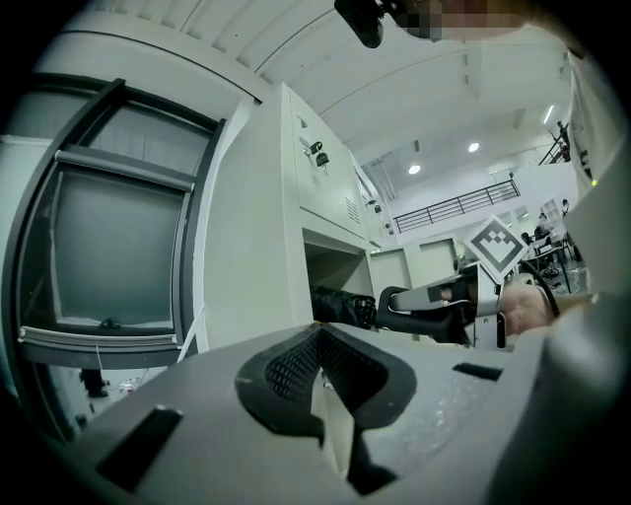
In this image, the depth of the surface at (189,228) is roughly 23.1 inches.
Looking at the surface at (435,266) and the surface at (236,299), the one further back is the surface at (435,266).
When the surface at (186,247) and the surface at (284,149) are compared by distance to the camera, the closer is the surface at (284,149).
Of the pair the surface at (196,195) and the surface at (345,297), the one farther out is the surface at (196,195).
